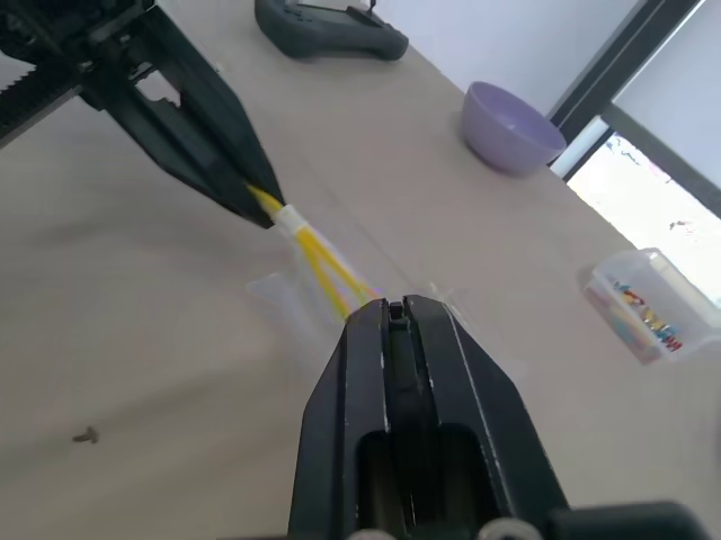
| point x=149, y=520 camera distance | 15.4 cm. |
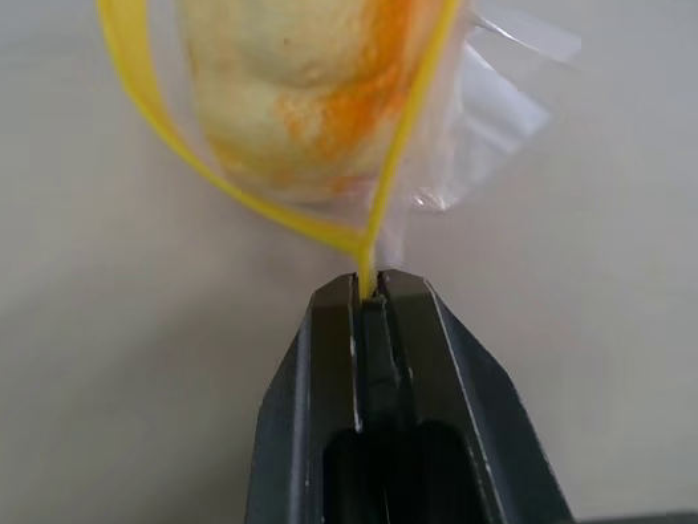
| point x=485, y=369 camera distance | 6.8 cm. |
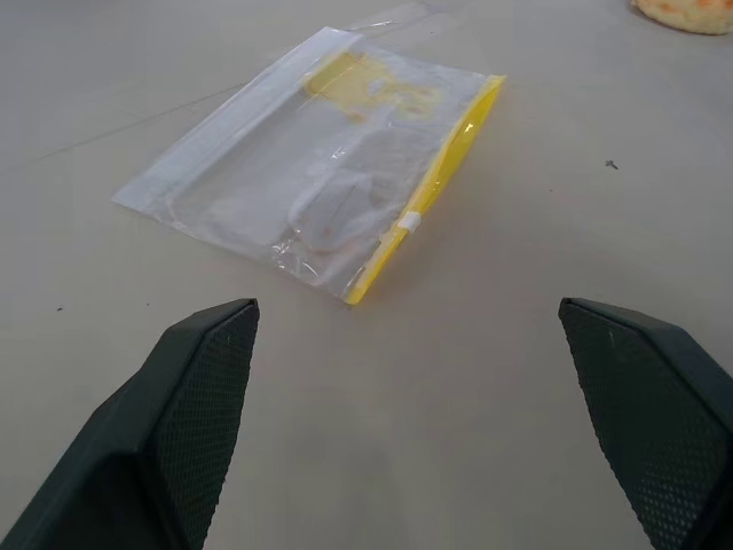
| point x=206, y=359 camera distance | 7.2 cm. |
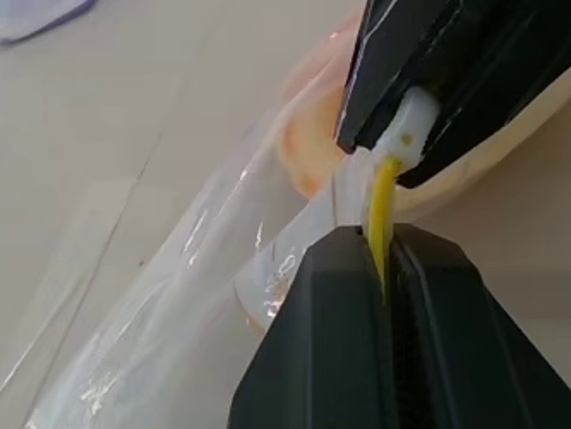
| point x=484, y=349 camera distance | 6.7 cm. |
